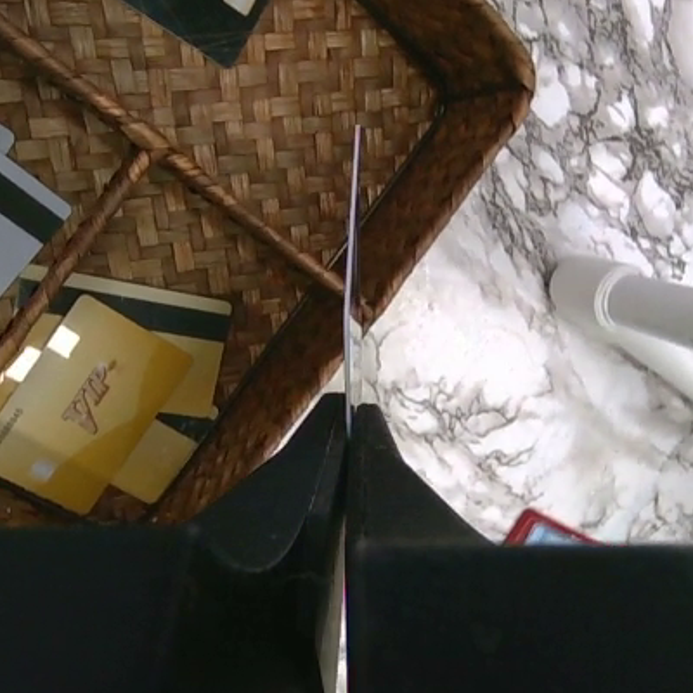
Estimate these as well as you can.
Is the gold card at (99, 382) narrow enough for the robot's fingers, which open to 14 cm? (Y/N)
Y.
Which direction must the gold card be moved, horizontally, to be centred in the photograph?
right
